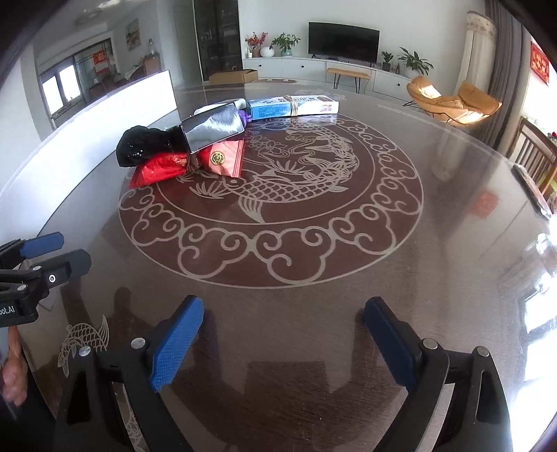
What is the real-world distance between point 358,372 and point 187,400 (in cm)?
9.4

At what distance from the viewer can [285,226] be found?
6.07 inches

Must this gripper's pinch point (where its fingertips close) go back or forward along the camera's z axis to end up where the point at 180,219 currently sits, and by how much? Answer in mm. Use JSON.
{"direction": "forward", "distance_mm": 31}

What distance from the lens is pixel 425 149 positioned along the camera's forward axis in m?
0.243

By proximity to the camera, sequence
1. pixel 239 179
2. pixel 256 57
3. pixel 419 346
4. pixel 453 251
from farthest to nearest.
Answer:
pixel 256 57
pixel 239 179
pixel 453 251
pixel 419 346

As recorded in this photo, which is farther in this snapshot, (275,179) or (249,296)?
(275,179)

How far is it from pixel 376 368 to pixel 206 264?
12.3 cm

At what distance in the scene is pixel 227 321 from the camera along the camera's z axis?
0.112 m

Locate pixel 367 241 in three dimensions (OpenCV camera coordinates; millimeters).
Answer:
(60, 2, 145)

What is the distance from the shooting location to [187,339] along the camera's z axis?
0.087 m

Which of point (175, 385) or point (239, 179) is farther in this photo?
point (239, 179)

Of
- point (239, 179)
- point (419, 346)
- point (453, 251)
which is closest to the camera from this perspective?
point (419, 346)

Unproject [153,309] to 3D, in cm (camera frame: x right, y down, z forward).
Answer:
(-8.4, 4.7, 11.4)

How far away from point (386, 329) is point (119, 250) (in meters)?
0.198

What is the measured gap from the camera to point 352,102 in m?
0.354

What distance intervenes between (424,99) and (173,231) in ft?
6.169

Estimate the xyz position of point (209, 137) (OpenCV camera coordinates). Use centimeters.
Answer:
(-6.7, -9.0, 16.9)

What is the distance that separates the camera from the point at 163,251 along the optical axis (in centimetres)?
14.2

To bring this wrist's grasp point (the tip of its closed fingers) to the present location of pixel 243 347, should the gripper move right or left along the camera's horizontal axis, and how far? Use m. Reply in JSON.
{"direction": "left", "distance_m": 0.023}

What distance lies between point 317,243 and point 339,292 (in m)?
0.037

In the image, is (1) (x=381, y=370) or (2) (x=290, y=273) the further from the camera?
(2) (x=290, y=273)

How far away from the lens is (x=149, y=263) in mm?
135

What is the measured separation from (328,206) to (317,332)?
9.8 centimetres

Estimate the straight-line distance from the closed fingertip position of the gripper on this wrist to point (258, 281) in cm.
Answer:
1.9

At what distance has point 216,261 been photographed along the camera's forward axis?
13.7 cm

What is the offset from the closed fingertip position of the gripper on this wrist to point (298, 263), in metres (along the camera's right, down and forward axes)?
(0.009, -0.020, 0.006)

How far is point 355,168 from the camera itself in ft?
0.655
